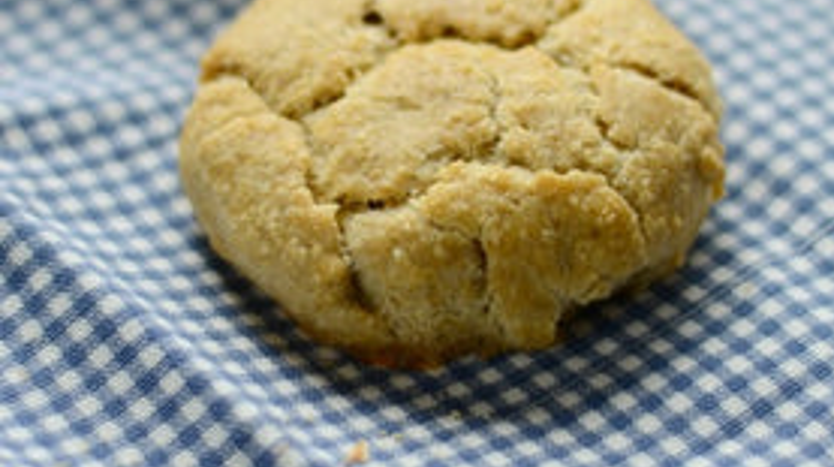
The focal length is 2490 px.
### Find the distance between the bun on napkin at pixel x=453, y=143 and the camera. No need to be exact. Tell me briefly.
382 millimeters, roughly.

